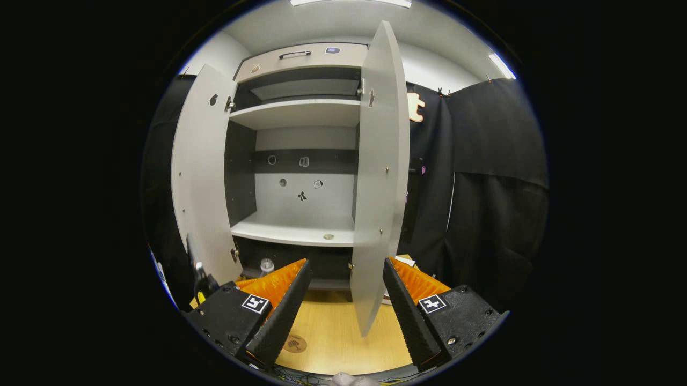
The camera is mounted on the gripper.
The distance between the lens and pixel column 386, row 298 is 17 inches.
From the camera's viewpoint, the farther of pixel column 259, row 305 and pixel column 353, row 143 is pixel column 353, row 143.
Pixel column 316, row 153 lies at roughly 24 inches from the camera.
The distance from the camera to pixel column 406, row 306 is 3 inches.
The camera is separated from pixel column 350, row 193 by 26 inches.
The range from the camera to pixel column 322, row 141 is 23 inches.
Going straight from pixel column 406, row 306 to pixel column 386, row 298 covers 19 inches.
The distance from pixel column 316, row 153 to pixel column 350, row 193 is 9 inches.
